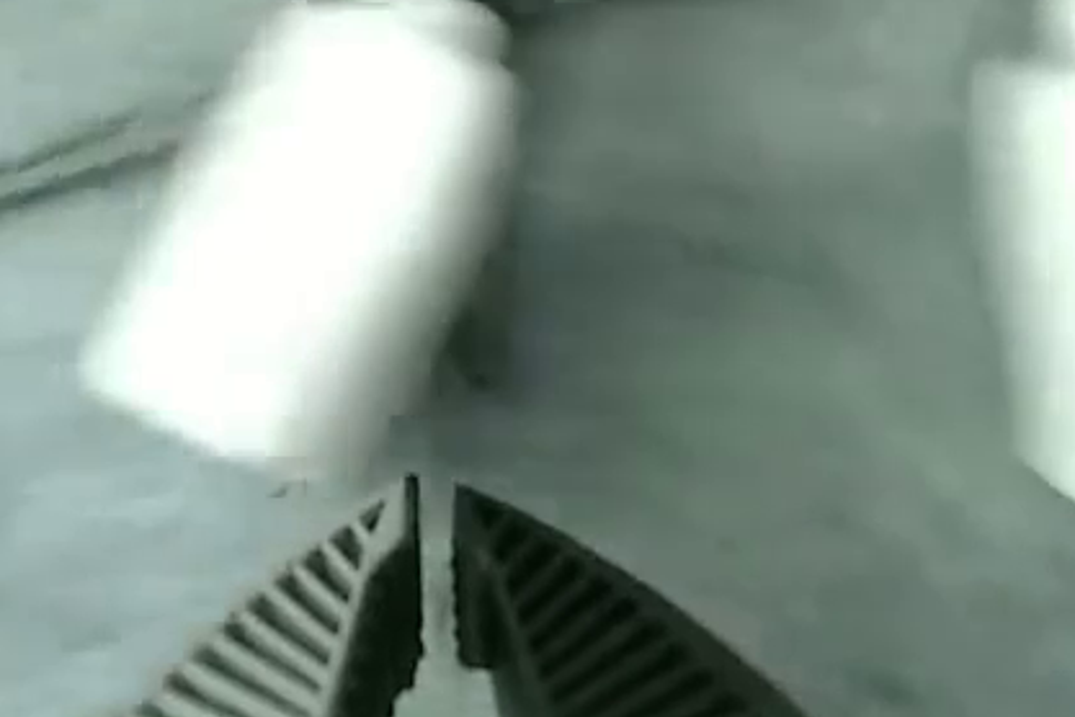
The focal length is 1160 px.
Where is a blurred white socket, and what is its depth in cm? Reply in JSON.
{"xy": [310, 230], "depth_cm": 11.8}
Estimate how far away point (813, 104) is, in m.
0.146
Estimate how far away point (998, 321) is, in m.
0.146
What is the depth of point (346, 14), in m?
0.124
